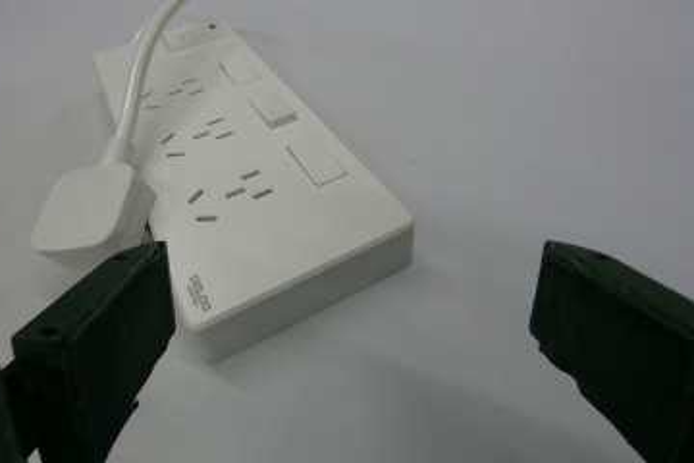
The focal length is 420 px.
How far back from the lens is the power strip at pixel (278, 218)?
154mm

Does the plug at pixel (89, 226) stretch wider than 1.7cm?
yes

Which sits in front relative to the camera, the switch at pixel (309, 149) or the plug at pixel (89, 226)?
the plug

